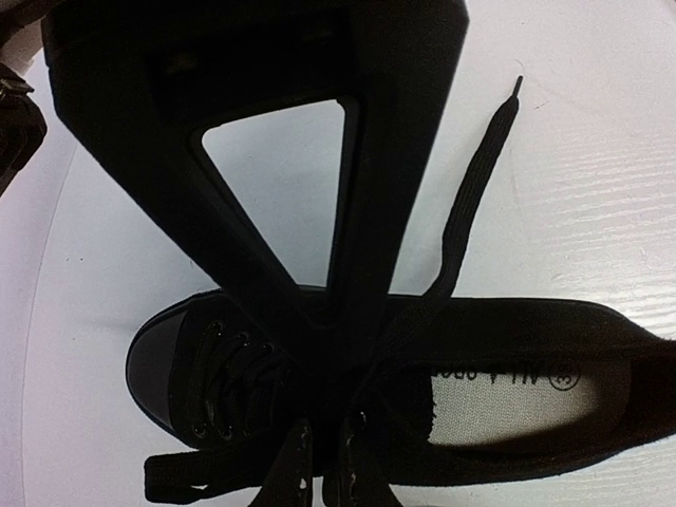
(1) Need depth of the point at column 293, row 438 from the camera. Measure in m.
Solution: 0.078
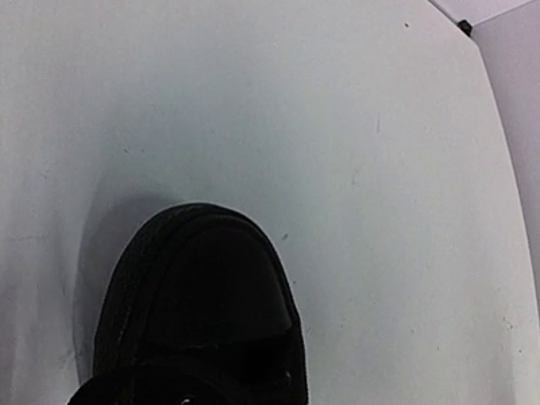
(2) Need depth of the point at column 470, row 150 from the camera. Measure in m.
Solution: 0.482
